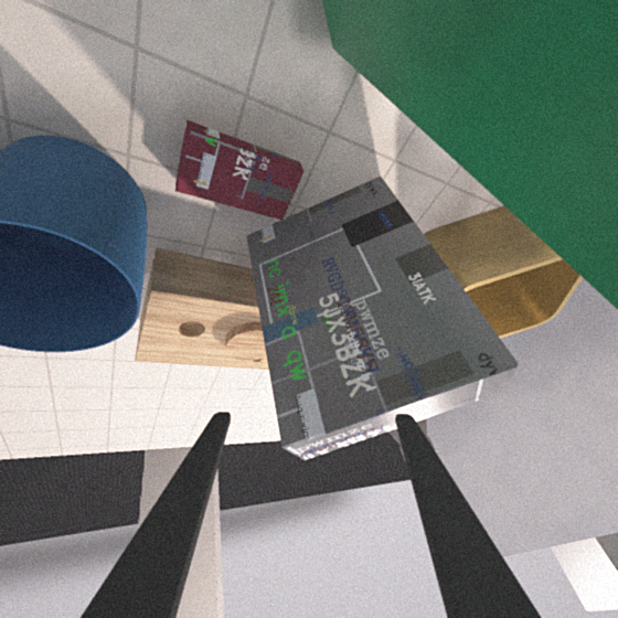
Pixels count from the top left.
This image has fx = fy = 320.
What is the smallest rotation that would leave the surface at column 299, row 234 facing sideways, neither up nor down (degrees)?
0°.
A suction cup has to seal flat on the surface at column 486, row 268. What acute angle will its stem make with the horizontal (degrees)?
0°.
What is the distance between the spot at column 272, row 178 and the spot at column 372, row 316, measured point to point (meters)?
0.100 metres.
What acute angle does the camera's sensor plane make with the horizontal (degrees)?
51°.
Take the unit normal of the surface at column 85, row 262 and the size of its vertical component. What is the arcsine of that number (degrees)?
5°.
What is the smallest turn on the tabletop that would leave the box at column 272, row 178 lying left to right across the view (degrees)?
26°.
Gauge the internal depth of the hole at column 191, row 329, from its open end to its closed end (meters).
0.012 metres.
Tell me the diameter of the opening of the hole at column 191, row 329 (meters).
0.018 metres.
